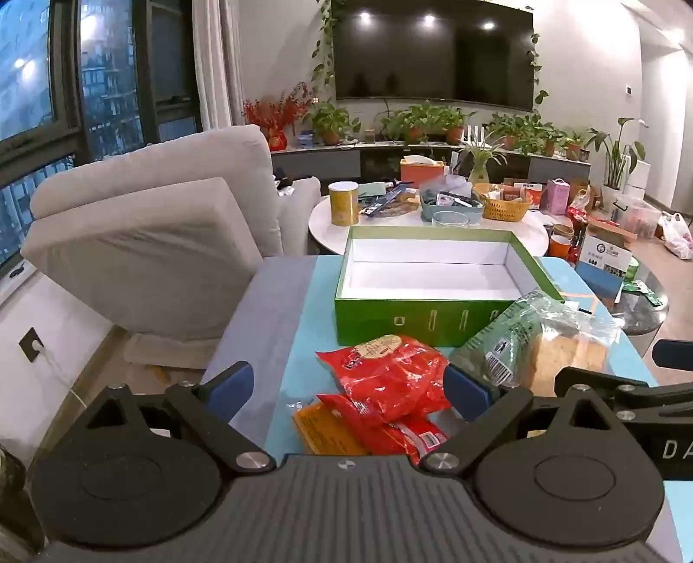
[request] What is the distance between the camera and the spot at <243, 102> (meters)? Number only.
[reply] 2.014
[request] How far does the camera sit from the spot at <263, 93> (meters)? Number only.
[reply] 2.046
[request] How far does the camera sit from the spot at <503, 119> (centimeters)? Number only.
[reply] 201.6
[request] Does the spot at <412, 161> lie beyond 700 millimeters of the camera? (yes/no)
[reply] yes
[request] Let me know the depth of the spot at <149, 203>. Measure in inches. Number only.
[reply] 16.6
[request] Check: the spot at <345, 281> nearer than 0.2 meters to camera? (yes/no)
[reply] no
